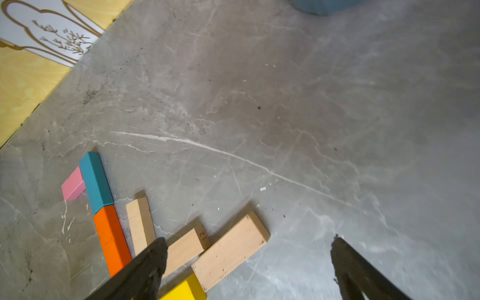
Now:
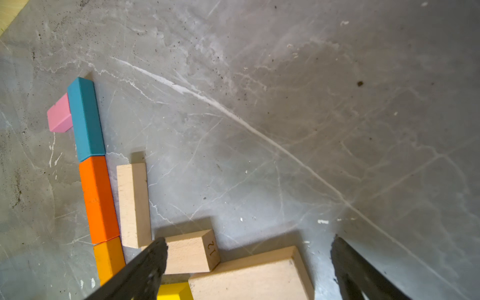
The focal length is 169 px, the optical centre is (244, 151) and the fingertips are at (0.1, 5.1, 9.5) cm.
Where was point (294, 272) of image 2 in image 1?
[251, 222]
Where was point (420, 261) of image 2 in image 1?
[312, 189]
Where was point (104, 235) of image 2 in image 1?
[121, 265]
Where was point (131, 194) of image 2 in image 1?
[139, 221]
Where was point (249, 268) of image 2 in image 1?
[226, 234]
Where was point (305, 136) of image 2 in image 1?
[241, 143]
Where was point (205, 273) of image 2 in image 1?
[201, 253]
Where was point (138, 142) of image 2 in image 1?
[139, 184]
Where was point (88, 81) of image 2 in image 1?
[94, 153]
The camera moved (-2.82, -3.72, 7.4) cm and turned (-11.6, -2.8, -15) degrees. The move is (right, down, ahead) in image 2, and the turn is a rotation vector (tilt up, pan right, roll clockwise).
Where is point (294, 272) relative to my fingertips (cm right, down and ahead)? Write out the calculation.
Same point in image 1: (251, 222)
Lens distortion: small
Without the rotation = (251, 222) rotated by (11.6, 2.8, 15) degrees = (245, 185)
Disparity in y = 185 - 272 = -87 px
Pixels from centre = 185 - 151 = 34 px
Depth = (focal length × move down - pixels from centre × move ahead) / disparity = (169 × (-3.72) - 34 × 7.4) / (-87) = (-628.68 - 251.6) / (-87) = -880.28 / (-87) = 10.1 cm
Right of the camera ≈ 3.0 cm
Down from the camera ≈ 6.8 cm
Offset = (right, down, depth) - fingertips = (3.0, 6.8, 10.1) - (0.1, 5.1, 9.5) = (2.9, 1.7, 0.6) cm
If I closed now, would that point be between the fingertips? maybe
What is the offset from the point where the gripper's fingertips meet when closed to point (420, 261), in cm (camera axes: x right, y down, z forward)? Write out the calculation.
Same point in image 1: (312, 189)
Lens distortion: small
Without the rotation = (312, 189) rotated by (11.6, 2.8, 15) degrees = (312, 172)
Disparity in x = 312 - 420 = -108 px
Pixels from centre = 312 - 244 = 68 px
Depth = (focal length × move right - pixels from centre × move ahead) / disparity = (169 × (-2.82) - 68 × 7.4) / (-108) = (-476.58 - 503.2) / (-108) = -979.78 / (-108) = 9.1 cm
Right of the camera ≈ 9.5 cm
Down from the camera ≈ 5.5 cm
Offset = (right, down, depth) - fingertips = (9.5, 5.5, 9.1) - (0.1, 5.1, 9.5) = (9.4, 0.4, -0.4) cm
If I closed now, would that point be between the fingertips? no
